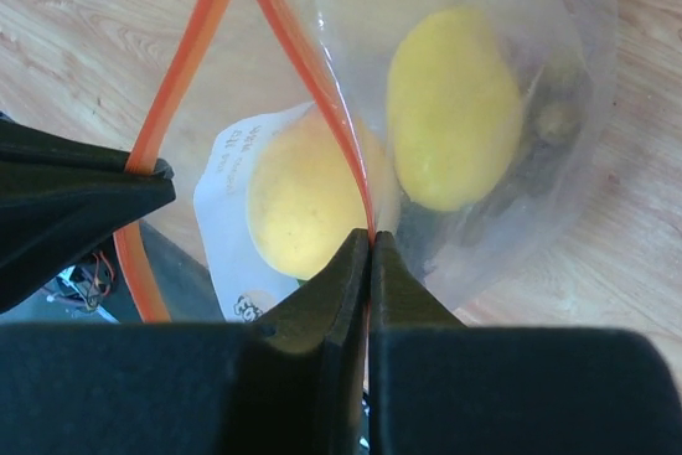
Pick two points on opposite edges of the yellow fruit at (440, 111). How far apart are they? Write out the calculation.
Physical size ≈ 7.0 cm
Edges: (388, 120), (520, 98)
Size in the image = √((520 − 388)² + (120 − 98)²) = 134 px
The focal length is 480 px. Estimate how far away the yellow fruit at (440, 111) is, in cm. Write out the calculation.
Depth = focal length × physical size / size in the image = 480 × 7.0 / 134 = 25.1 cm
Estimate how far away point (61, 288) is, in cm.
57.4
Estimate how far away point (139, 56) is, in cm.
47.3
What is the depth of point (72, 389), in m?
0.03
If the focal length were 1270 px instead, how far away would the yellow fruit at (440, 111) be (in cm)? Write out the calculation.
Depth = focal length × physical size / size in the image = 1270 × 7.0 / 134 = 66.3 cm
